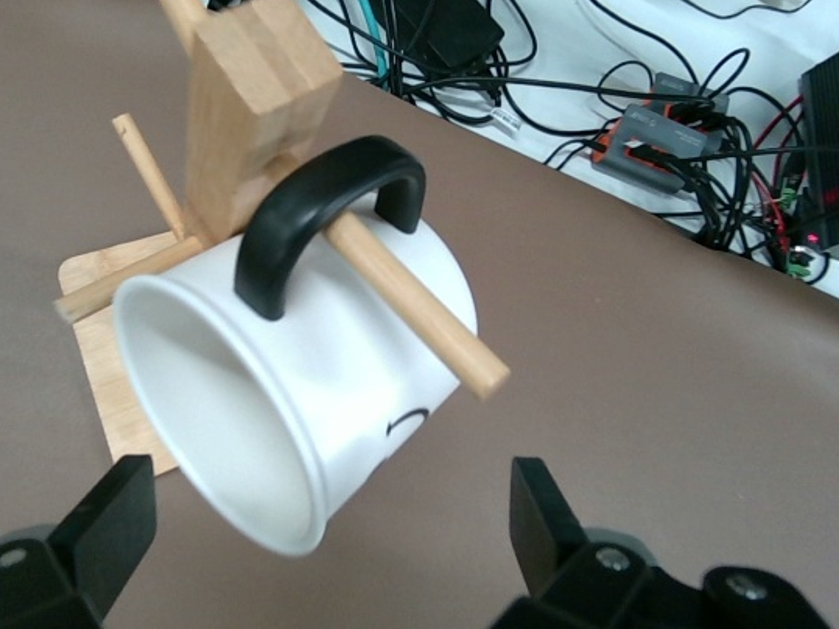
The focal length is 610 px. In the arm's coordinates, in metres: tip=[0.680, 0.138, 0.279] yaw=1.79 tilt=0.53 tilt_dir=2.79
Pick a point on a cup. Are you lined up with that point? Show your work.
Cup: at (263, 435)
Going straight down, the gripper lands at: (332, 490)
Offset right in the image: about -0.012 m
Offset up in the image: about 0.019 m
Image right, in the arm's axes = (cos(yaw), sin(yaw)) = (cos(1.79), sin(1.79)) = (-0.217, 0.976)
Image up, in the arm's axes = (-sin(yaw), cos(yaw)) = (-0.976, -0.217)
Move = offset right * image right + offset up * image up = -0.012 * (-0.217, 0.976) + 0.019 * (-0.976, -0.217) = (-0.016, -0.016) m
Goal = tip + move = (0.680, 0.138) + (-0.016, -0.016) = (0.664, 0.122) m
Distance to move = sqrt((-0.016)^2 + (-0.016)^2) = 0.023 m
Lined up (within 0.02 m)? 0.023 >= 0.02, so no
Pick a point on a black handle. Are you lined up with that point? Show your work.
Black handle: at (340, 176)
Going straight down, the gripper lands at: (332, 490)
Offset right in the image: about -0.008 m
Offset up in the image: about 0.073 m
Image right, in the arm's axes = (cos(yaw), sin(yaw)) = (cos(1.79), sin(1.79)) = (-0.217, 0.976)
Image up, in the arm's axes = (-sin(yaw), cos(yaw)) = (-0.976, -0.217)
Move = offset right * image right + offset up * image up = -0.008 * (-0.217, 0.976) + 0.073 * (-0.976, -0.217) = (-0.070, -0.024) m
Goal = tip + move = (0.680, 0.138) + (-0.070, -0.024) = (0.610, 0.114) m
Distance to move = sqrt((-0.070)^2 + (-0.024)^2) = 0.074 m
Lined up (within 0.02 m)? 0.074 >= 0.02, so no
